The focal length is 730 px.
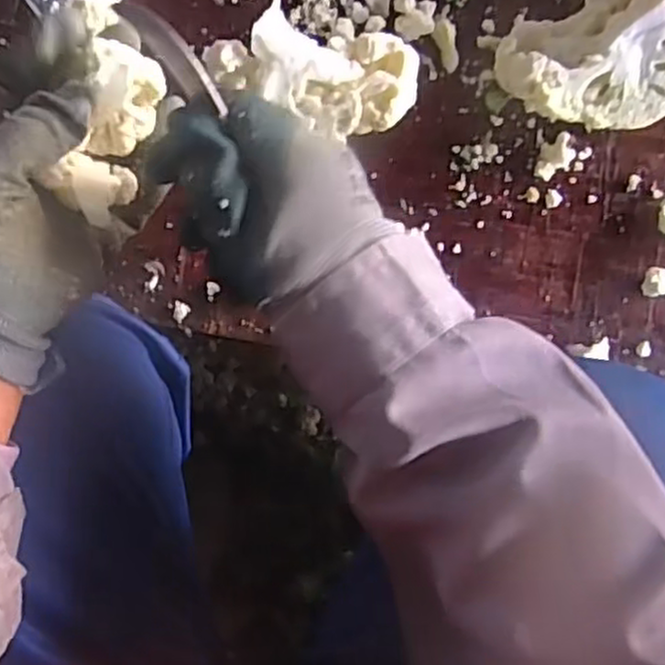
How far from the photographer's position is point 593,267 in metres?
0.483

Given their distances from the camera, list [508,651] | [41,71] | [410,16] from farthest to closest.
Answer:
1. [410,16]
2. [41,71]
3. [508,651]

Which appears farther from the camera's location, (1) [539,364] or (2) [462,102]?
(2) [462,102]

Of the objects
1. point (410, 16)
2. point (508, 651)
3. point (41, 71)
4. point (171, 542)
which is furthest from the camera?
point (410, 16)

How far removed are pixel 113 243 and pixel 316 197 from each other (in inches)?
5.21

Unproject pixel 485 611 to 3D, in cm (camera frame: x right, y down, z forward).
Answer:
(6.1, 11.4, 30.1)

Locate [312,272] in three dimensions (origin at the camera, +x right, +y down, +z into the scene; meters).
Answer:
(-0.009, -0.024, 0.299)

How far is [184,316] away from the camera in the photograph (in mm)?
465

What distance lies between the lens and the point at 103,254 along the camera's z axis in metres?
0.369

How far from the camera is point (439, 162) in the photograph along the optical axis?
1.582ft

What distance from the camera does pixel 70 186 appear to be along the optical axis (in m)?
0.335

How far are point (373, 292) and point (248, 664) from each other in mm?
572

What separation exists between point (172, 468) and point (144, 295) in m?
0.115

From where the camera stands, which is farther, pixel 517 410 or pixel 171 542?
pixel 171 542

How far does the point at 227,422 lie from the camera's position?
0.761 metres

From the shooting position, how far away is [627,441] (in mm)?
325

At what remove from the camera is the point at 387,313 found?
30.0cm

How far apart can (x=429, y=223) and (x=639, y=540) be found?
0.807 feet

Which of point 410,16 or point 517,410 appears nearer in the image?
point 517,410

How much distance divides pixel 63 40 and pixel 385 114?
190 mm

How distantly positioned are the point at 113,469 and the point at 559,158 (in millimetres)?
333

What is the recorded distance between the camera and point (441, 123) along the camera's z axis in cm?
48.3

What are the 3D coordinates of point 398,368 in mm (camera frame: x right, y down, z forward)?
(26, 15, 298)
